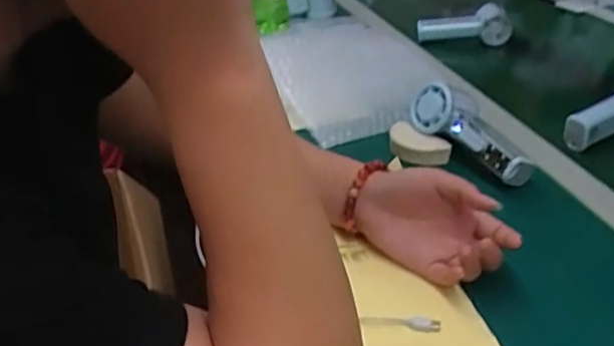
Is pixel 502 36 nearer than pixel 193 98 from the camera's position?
No

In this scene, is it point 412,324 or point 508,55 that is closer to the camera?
point 412,324

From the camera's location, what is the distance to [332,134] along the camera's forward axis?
712 mm

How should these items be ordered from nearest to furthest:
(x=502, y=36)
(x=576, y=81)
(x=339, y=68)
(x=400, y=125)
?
(x=400, y=125), (x=339, y=68), (x=502, y=36), (x=576, y=81)

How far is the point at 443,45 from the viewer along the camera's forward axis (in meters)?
1.014

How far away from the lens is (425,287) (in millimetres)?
488

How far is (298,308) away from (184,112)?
0.114m

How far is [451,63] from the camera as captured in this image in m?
1.042

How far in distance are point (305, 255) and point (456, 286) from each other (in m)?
0.229

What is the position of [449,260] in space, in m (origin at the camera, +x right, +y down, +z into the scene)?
(0.117, 0.072, 0.494)

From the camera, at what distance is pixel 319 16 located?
1107 millimetres

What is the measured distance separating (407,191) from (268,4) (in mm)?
593

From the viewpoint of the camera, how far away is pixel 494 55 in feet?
3.387

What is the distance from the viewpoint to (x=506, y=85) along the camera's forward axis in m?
1.437

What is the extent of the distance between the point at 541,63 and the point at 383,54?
593 mm

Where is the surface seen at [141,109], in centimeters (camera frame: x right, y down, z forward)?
(-15.8, -6.0, 58.7)

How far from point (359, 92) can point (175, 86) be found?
0.550 m

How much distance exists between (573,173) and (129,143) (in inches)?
17.95

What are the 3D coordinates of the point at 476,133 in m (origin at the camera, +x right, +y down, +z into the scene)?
(0.182, -0.042, 0.649)

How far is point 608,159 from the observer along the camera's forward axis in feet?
2.335

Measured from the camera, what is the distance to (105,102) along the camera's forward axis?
548 mm

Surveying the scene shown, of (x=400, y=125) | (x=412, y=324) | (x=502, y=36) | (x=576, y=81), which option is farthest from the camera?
(x=576, y=81)

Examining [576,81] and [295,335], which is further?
[576,81]
